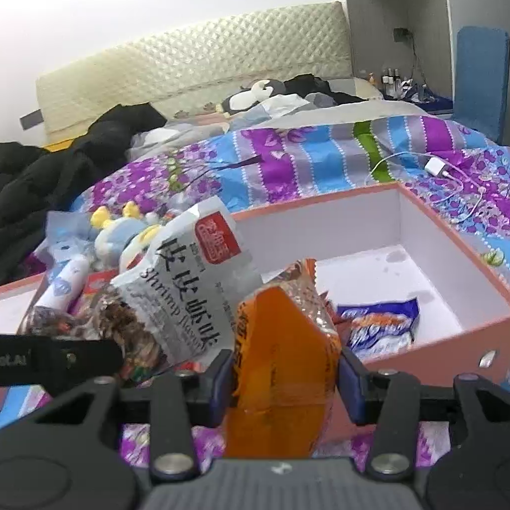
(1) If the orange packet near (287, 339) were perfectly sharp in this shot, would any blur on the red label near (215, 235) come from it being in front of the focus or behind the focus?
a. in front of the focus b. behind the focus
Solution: b. behind the focus
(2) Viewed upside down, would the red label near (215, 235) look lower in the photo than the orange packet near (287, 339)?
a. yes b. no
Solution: a. yes
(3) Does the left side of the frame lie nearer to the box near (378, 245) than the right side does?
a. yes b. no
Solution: b. no
